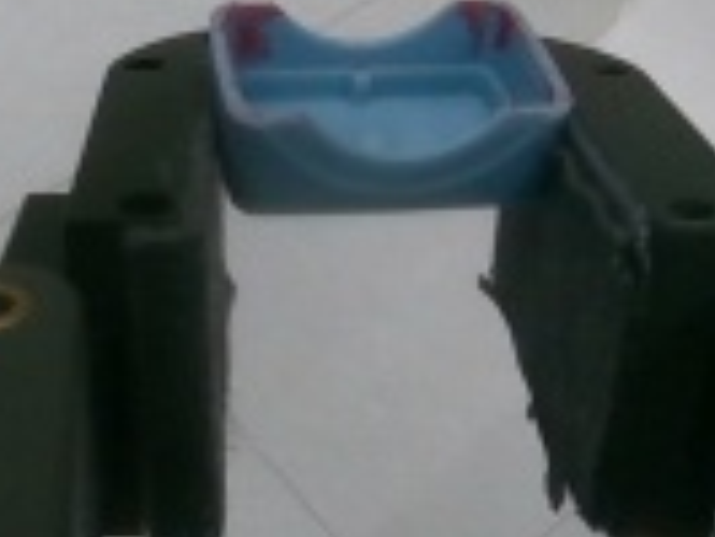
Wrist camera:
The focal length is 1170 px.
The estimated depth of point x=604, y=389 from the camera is 9.0 cm.
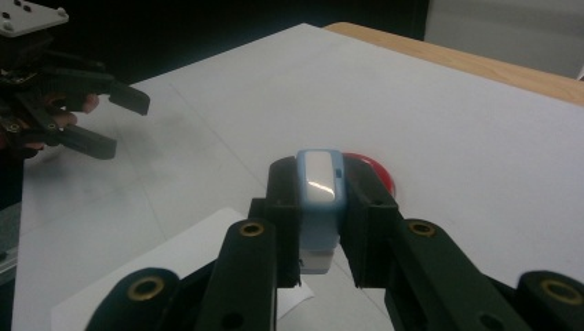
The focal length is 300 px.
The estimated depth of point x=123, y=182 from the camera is 30.0 cm.
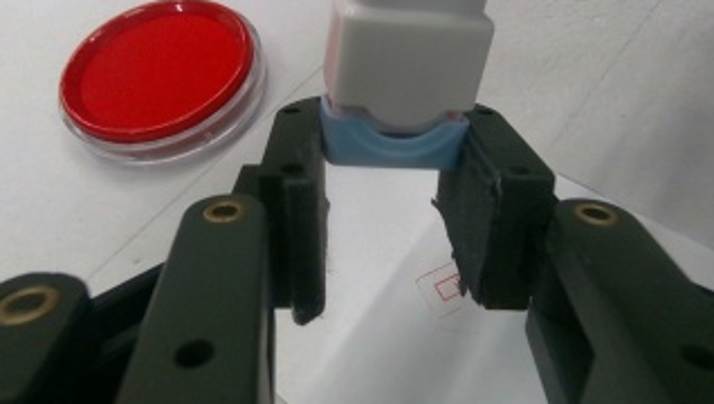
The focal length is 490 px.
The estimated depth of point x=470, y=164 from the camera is 9.0 cm.
